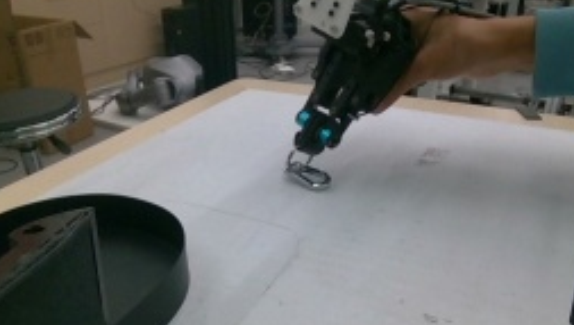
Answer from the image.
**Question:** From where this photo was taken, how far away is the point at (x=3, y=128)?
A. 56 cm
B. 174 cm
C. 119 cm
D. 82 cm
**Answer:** C

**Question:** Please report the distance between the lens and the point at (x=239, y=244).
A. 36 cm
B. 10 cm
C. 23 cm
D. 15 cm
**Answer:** A

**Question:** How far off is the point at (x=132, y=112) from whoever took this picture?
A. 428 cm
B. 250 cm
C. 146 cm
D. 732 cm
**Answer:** B

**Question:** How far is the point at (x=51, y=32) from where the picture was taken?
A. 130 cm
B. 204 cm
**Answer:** B

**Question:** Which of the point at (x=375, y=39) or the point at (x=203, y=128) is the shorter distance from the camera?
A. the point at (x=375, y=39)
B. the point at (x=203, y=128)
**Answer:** A

